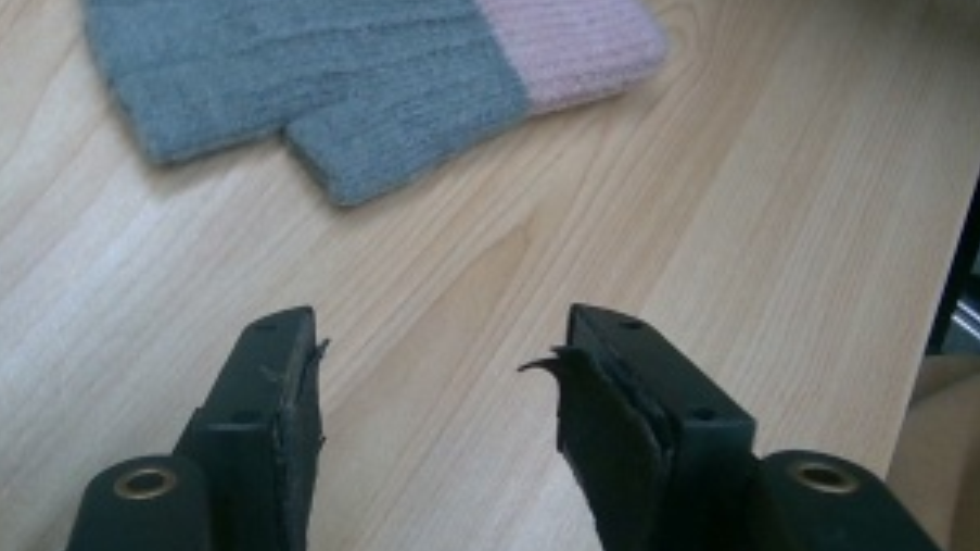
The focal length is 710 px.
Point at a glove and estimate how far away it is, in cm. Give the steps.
Position in the image: (392, 73)
Edge pixels: (115, 96), (603, 96)
Apparent span = 603 - 115 = 488 px
Actual span ~ 14.1 cm
Distance = focal length * actual span / apparent span = 710 * 14.1 / 488 = 20.5 cm
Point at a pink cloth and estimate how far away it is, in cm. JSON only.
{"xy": [584, 40], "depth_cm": 22.3}
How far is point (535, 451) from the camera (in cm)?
17.4
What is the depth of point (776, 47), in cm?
24.7
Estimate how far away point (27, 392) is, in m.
0.151
